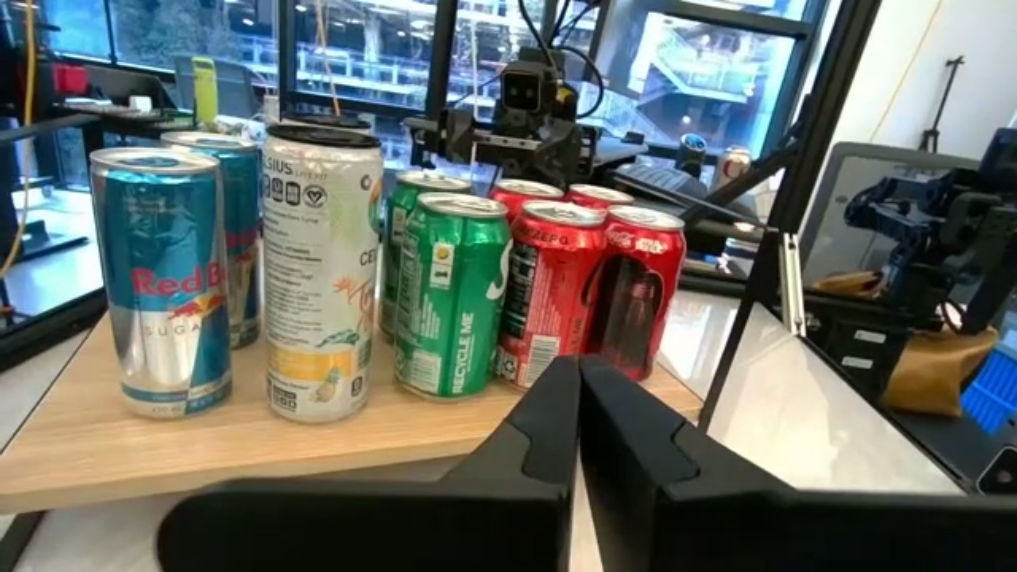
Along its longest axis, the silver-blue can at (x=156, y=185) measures 13.5 centimetres.
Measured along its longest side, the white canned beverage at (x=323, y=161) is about 15.4 centimetres.
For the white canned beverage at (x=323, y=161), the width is 5.3 centimetres.
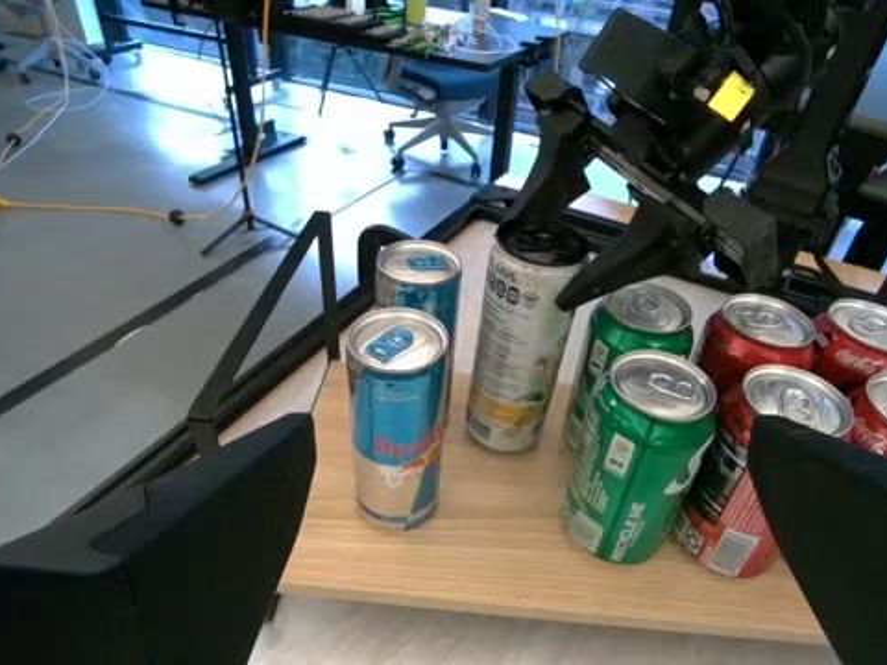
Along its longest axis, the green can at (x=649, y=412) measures 12.5 centimetres.
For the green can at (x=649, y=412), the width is 6.1 centimetres.
